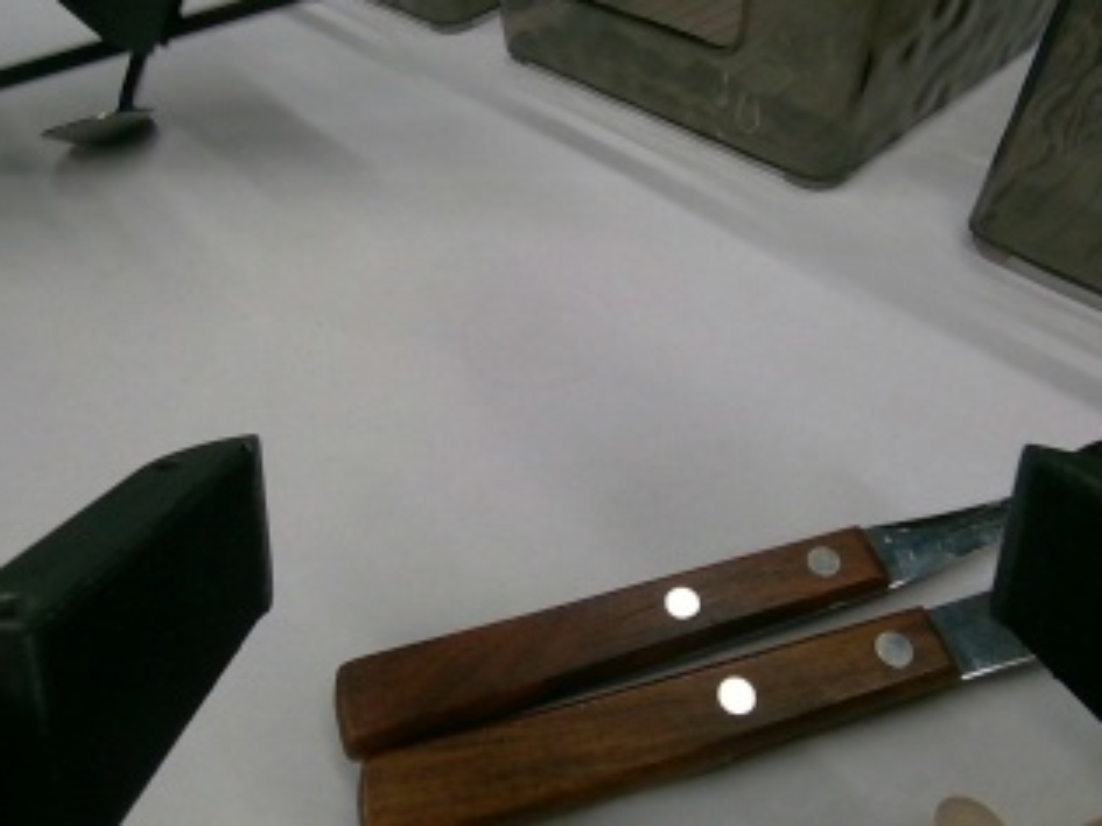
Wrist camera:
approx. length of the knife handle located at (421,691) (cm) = 10
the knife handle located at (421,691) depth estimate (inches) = 5
